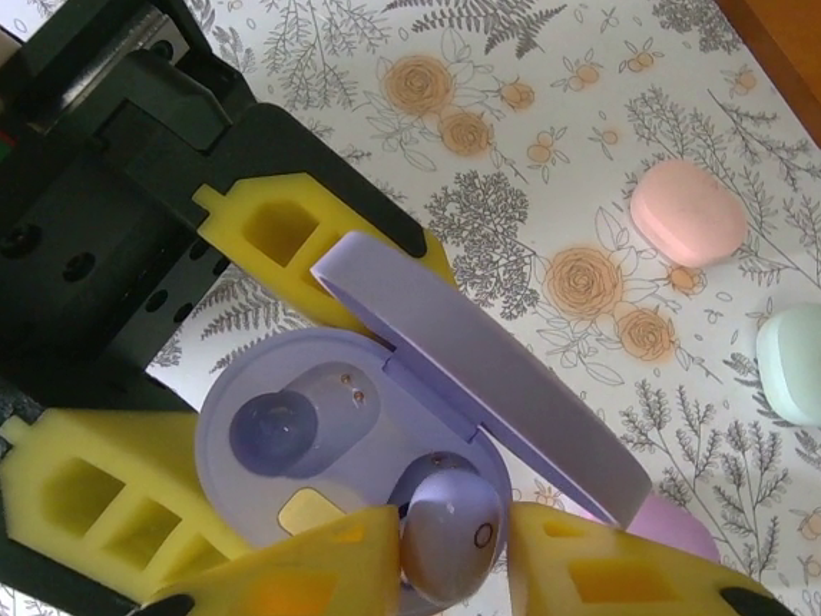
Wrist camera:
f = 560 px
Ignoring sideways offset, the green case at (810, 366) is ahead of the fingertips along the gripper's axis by 6.1 inches.
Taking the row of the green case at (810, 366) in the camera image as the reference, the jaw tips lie below it.
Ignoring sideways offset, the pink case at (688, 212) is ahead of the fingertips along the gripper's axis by 8.0 inches.
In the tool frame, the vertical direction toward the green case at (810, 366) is down.
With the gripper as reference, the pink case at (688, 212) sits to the right.
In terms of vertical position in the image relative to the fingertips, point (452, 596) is further down.
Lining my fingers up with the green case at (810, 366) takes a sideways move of 6.7 inches right.
